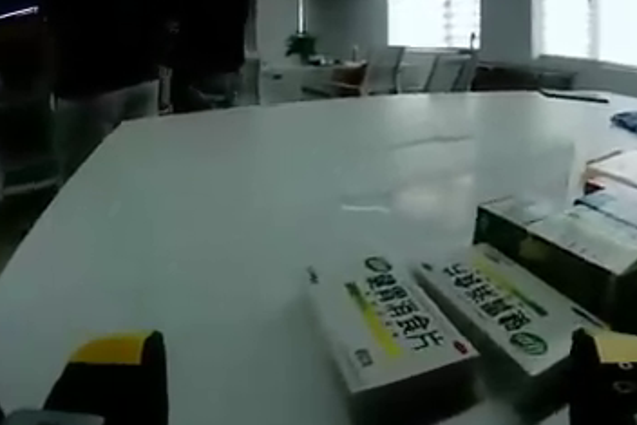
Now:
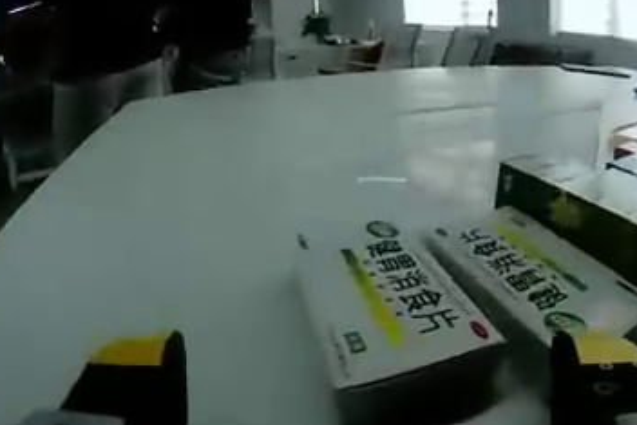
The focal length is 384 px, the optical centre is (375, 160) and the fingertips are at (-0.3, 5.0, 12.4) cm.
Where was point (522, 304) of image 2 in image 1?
[494, 327]
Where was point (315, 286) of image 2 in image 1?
[327, 313]
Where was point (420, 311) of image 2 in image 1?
[413, 333]
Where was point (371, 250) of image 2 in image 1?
[371, 283]
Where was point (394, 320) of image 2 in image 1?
[392, 340]
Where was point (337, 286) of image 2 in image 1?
[345, 313]
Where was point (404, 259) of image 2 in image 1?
[398, 290]
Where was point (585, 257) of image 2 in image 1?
[547, 288]
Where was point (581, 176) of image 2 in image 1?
[549, 216]
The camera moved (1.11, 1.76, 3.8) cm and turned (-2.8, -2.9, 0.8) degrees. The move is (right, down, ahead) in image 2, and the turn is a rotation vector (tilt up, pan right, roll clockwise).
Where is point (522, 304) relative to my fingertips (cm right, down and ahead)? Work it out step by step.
In image 1: (494, 327)
Lens distortion: too large to triangulate
Estimated depth ≈ 14.0 cm
Right of the camera ≈ 5.9 cm
Down from the camera ≈ 5.9 cm
From the fingertips = (right, down, depth) - fingertips = (5.9, 5.9, 14.0) - (-0.3, 5.0, 12.4) = (6.2, 0.9, 1.6) cm
If I closed now, would that point be between the fingertips? no
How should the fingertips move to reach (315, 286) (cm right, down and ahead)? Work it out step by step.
In image 1: (327, 313)
Lens distortion: small
Without the rotation = (327, 313) rotated by (2.8, 2.9, -0.8) degrees = (349, 291)
Parallax in x = 349 - 315 = 34 px
Pixels from centre = 349 - 375 = -26 px
Depth = (focal length * move right - pixels from centre * move ahead) / parallax = (384 * 1.11 - (-26) * 3.8) / 34 = (426.24 - (-98.8)) / 34 = 525.04 / 34 = 15.4 cm
Right of the camera ≈ -2.5 cm
Down from the camera ≈ 5.3 cm
From the fingertips = (right, down, depth) - fingertips = (-2.5, 5.3, 15.4) - (-0.3, 5.0, 12.4) = (-2.2, 0.3, 3.0) cm
If I closed now, would that point be between the fingertips? no
